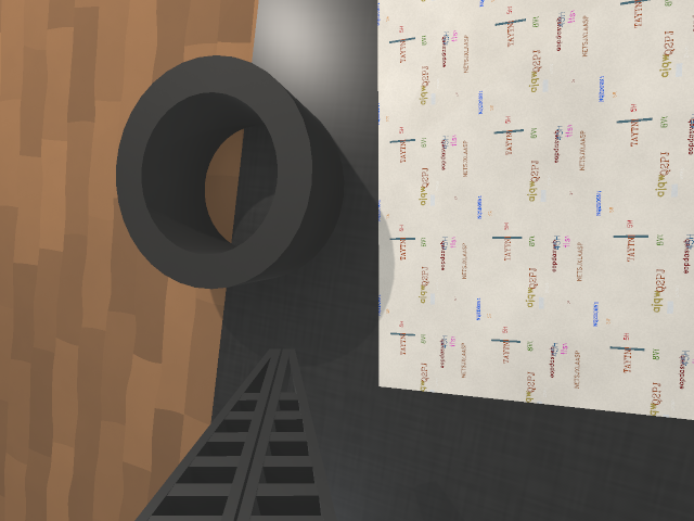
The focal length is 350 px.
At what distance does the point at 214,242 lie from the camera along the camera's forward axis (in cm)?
20.6

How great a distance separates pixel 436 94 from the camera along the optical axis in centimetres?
18.2

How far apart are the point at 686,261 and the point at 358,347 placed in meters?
0.159

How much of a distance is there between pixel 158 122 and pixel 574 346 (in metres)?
0.230

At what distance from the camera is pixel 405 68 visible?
0.610ft

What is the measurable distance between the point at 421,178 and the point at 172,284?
17.5 cm

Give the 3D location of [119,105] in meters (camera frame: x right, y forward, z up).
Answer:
(-0.156, 0.242, 0.106)

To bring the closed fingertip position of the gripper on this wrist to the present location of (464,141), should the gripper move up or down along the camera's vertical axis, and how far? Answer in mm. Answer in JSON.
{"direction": "up", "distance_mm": 96}

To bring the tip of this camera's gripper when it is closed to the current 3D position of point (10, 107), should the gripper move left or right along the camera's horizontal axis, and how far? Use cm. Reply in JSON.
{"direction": "left", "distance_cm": 23.5}

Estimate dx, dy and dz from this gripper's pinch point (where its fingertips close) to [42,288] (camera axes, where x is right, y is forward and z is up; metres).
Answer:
(-0.210, 0.140, 0.014)

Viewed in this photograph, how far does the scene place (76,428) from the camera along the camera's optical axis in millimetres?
269

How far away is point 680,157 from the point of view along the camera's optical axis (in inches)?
6.11

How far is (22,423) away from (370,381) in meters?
0.295

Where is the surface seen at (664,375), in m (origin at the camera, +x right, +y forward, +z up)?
(0.145, 0.161, -0.052)

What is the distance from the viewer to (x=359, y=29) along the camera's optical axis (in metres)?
0.192

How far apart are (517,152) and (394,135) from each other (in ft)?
0.204

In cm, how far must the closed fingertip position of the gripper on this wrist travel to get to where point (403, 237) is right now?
9.4

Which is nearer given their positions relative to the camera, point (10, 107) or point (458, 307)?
point (458, 307)

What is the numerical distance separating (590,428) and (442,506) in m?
0.087

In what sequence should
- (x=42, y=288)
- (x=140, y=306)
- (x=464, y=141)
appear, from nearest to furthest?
1. (x=464, y=141)
2. (x=140, y=306)
3. (x=42, y=288)

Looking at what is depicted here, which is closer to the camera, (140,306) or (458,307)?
(458,307)

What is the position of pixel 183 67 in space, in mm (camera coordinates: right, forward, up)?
(-78, 168, 92)

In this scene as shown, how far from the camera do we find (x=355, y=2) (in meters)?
0.192

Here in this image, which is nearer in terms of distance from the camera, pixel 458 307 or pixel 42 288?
pixel 458 307

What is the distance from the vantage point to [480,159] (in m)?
0.178

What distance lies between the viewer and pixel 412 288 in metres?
0.190

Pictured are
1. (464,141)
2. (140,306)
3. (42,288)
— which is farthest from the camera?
(42,288)
